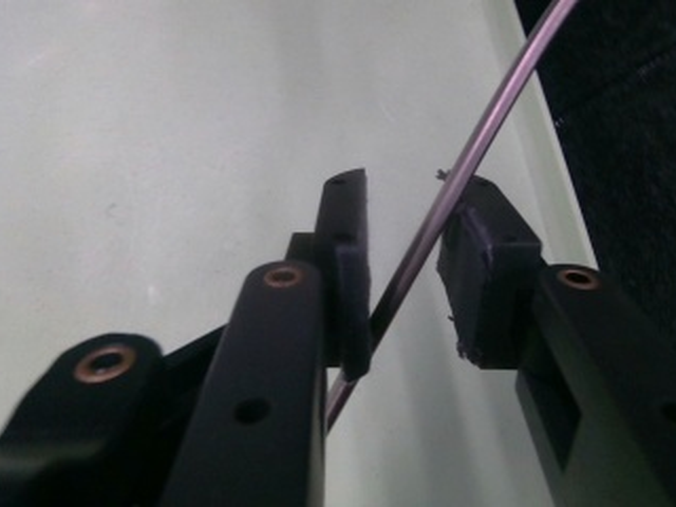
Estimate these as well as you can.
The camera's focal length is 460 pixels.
Operator: Camera distance of point [41, 222]?
Robot: Maybe 7.2 in.
Operator: Depth check: which is nearer the camera, point [22, 324] or point [3, 87]?
Robot: I'd say point [22, 324].
Operator: 20 in: is point [123, 210] farther than that from the camera? Write 1 for yes and 0 for no.
Robot: 0
Operator: How far is point [628, 252] from where the picture was taken?
Robot: I'd estimate 7.6 in.
